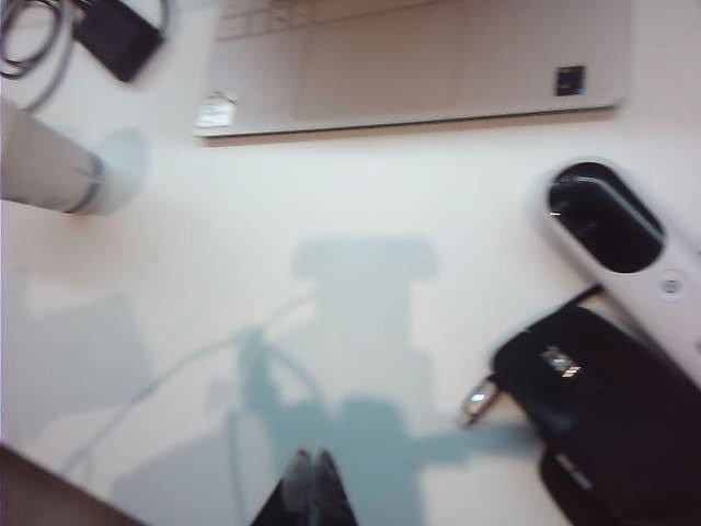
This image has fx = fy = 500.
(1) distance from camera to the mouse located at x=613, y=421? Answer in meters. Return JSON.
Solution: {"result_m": 0.204}
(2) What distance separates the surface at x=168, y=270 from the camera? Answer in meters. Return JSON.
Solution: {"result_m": 0.373}
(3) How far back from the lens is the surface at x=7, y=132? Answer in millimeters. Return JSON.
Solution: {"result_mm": 337}
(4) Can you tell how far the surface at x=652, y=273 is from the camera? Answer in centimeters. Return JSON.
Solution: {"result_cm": 22.4}
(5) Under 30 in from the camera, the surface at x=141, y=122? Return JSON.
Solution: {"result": true}
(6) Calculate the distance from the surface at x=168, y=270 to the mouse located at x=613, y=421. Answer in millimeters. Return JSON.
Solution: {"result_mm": 304}
